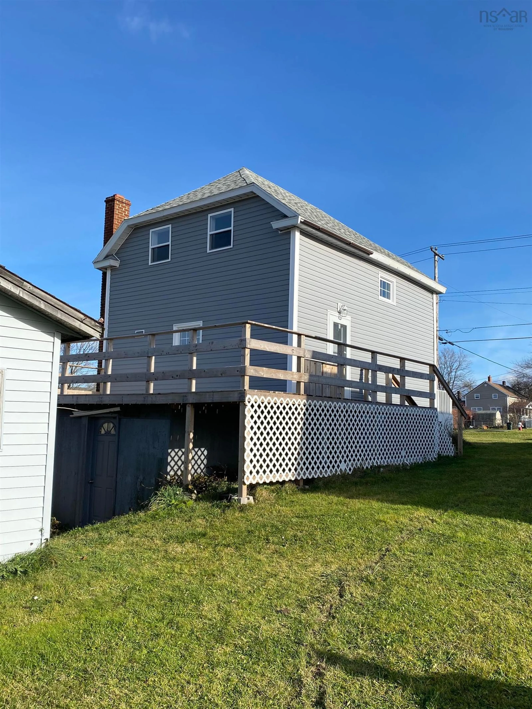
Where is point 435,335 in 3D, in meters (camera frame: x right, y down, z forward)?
(6.21, -0.70, 19.69)

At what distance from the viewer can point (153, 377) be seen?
10234 mm

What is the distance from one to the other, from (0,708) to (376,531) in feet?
14.9

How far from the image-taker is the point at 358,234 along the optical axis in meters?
17.7

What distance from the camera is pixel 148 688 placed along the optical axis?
3539 mm

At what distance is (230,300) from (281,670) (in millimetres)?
11067

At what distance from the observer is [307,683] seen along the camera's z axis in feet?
11.6

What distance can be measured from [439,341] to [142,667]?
141 feet

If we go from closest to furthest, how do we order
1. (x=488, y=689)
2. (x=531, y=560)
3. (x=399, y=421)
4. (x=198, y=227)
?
(x=488, y=689) → (x=531, y=560) → (x=399, y=421) → (x=198, y=227)

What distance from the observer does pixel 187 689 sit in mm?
3512

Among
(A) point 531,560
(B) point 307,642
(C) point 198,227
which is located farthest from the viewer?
(C) point 198,227

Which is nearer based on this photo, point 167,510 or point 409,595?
point 409,595

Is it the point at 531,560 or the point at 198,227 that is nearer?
the point at 531,560

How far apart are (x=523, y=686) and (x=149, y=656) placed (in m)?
2.53

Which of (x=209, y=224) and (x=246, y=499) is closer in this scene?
(x=246, y=499)

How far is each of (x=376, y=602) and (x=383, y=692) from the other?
129 cm

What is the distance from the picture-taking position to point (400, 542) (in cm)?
632

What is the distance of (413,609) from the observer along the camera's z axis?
452cm

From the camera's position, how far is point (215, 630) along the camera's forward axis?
428 centimetres

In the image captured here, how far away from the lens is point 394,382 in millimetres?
14695

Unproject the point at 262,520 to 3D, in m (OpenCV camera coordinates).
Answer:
(-0.05, 2.27, 7.36)

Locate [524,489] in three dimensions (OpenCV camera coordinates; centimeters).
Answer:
(446, 233, 929)

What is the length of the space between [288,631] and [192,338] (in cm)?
621
